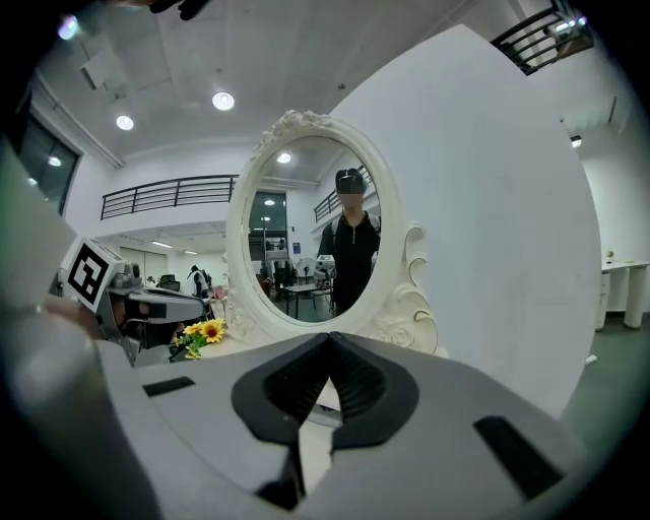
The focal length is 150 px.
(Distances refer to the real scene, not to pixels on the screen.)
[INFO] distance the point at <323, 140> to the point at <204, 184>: 460.9 centimeters
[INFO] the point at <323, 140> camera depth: 40.2 centimeters
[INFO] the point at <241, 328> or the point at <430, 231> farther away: the point at <241, 328>
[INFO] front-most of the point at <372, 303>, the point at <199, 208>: the point at <372, 303>
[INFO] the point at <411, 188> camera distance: 31.6 centimeters
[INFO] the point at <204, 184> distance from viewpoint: 321.6 centimeters
